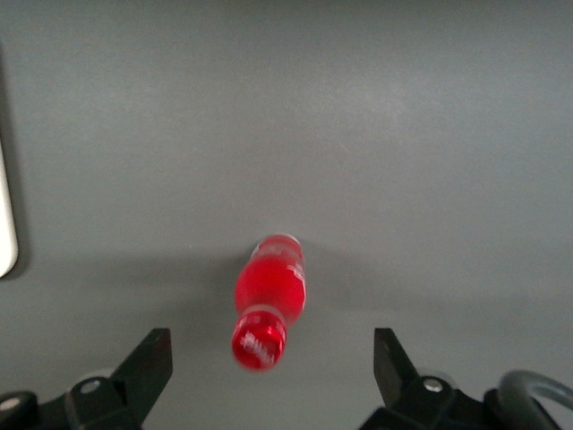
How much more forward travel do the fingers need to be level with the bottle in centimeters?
In the pointing direction, the distance still to close between the jaws and the bottle is 5.2 cm.
